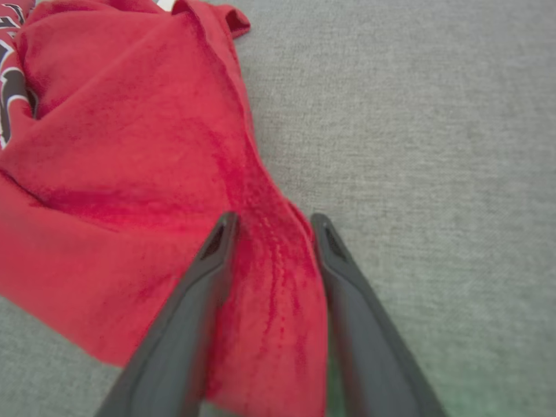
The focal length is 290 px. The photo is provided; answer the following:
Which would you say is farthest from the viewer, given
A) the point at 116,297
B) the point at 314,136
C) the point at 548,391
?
the point at 314,136

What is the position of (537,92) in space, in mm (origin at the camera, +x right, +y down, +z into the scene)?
(104, -47, 110)

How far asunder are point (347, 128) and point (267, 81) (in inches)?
1.92

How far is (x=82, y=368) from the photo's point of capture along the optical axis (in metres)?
0.087

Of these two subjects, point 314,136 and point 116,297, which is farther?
point 314,136

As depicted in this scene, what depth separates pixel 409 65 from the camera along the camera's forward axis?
127 mm

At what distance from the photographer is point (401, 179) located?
9.8 centimetres

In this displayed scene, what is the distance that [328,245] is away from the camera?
87 millimetres

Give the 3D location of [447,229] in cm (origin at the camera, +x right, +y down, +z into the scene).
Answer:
(5.3, 0.7, 8.7)

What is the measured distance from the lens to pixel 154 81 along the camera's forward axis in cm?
11.4

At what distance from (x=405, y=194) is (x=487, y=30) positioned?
109mm

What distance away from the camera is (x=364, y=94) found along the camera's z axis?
122mm

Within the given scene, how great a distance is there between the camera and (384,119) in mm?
113

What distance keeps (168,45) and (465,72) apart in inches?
5.02

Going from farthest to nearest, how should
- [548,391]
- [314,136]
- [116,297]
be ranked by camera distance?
[314,136] → [116,297] → [548,391]

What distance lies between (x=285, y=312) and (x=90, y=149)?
0.096 metres

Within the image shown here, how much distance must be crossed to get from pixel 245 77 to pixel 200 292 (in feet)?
0.355

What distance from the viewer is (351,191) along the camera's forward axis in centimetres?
9.9

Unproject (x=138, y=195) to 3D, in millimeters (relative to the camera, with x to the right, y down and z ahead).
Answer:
(-53, -5, 107)

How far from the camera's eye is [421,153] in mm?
102

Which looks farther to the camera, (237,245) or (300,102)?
(300,102)

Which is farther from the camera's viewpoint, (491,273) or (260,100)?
(260,100)

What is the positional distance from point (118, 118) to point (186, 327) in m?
0.087
